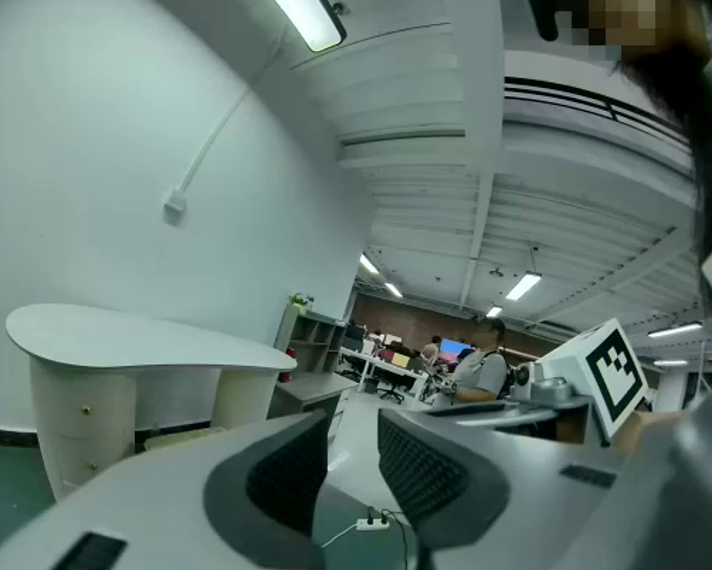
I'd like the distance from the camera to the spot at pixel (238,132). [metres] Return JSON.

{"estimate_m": 1.03}

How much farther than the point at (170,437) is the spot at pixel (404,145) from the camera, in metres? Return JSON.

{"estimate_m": 1.14}

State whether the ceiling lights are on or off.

They are on.

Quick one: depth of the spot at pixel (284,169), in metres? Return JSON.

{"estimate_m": 1.39}

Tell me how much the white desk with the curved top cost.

I can't tell what the desk cost from a photo.

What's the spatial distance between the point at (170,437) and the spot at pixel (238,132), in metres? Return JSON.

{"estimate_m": 1.55}

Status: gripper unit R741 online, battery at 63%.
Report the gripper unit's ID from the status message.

The gripper unit's ID is R741.

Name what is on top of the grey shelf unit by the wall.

A green plant.

